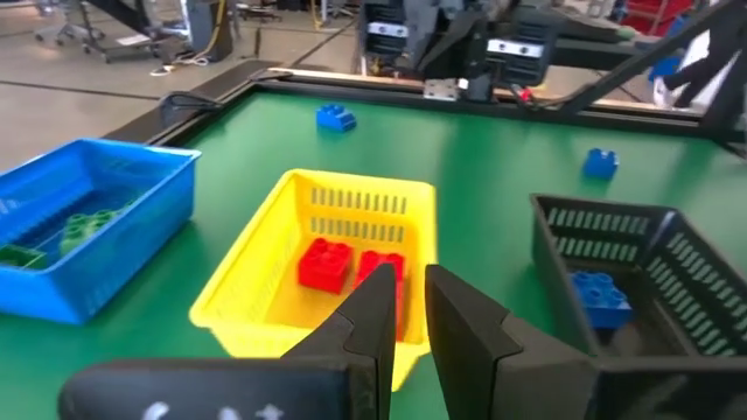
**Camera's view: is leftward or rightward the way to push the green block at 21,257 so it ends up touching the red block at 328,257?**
Rightward.

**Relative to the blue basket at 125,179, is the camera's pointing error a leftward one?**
No.

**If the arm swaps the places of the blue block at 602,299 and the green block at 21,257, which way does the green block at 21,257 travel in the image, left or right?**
Right.

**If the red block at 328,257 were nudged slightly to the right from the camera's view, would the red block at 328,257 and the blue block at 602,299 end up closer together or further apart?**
Closer together.

